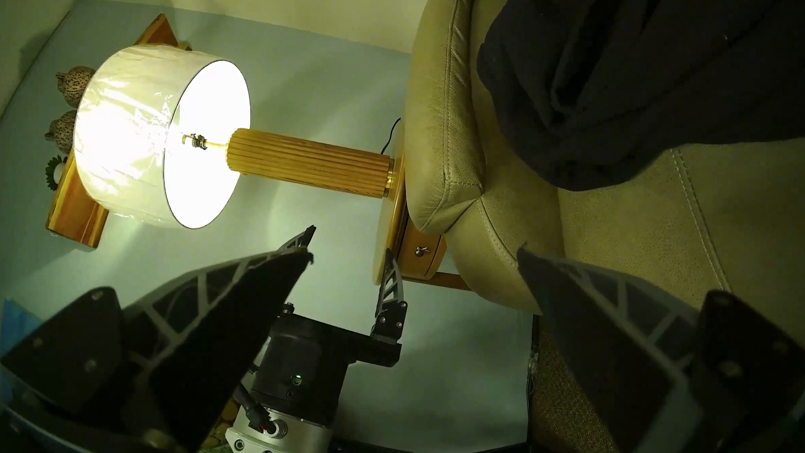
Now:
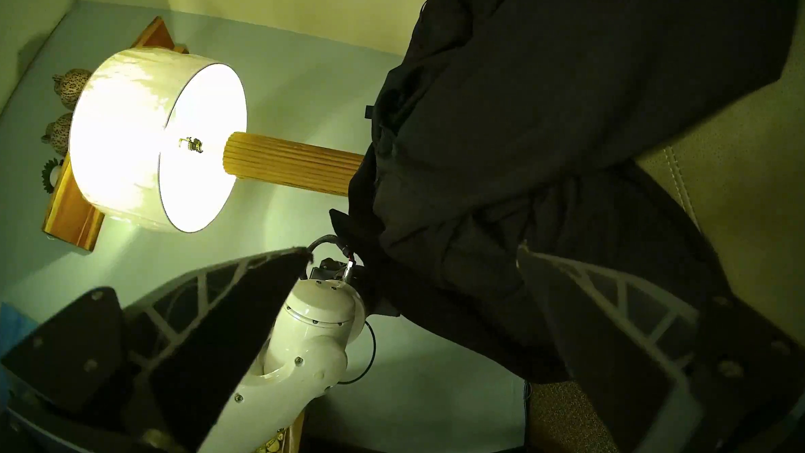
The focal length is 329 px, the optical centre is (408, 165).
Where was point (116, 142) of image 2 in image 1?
[121, 139]
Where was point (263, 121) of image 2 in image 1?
[266, 118]
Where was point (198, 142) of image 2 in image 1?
[202, 138]
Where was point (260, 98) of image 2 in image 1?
[263, 94]
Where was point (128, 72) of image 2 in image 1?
[133, 68]
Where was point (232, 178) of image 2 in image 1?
[236, 175]
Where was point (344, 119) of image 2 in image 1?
[347, 115]
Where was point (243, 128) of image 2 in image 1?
[246, 125]
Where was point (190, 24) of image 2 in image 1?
[193, 21]
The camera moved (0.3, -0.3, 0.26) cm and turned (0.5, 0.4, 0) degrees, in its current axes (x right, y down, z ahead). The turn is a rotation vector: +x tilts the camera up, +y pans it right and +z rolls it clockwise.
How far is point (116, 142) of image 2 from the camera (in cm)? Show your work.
In image 1: (121, 139)
Lens distortion: too large to triangulate
Depth by eye: about 60.8 cm
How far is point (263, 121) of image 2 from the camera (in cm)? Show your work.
In image 1: (266, 118)
Lens distortion: small
Without the rotation = (266, 118) rotated by (-0.5, -0.4, 0) degrees = (263, 121)
Disparity in x = 263 - 263 = 0 px, too small to triangulate
Depth by eye: about 130.2 cm
